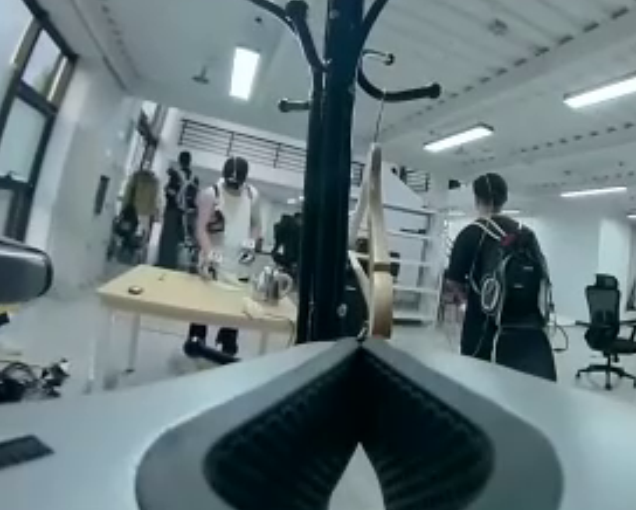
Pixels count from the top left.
As seen in the photo, which lies farther from the camera: the rack at (337, 139) or point (585, 127)? Format: JSON

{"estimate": "point (585, 127)"}

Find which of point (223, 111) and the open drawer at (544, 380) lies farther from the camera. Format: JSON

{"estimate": null}

What is the depth value of point (548, 202) in meters? Roughly is fine. Format: JSON

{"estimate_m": 4.3}

the depth at point (125, 347) in meters? Roughly is fine. Format: JSON

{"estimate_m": 2.9}

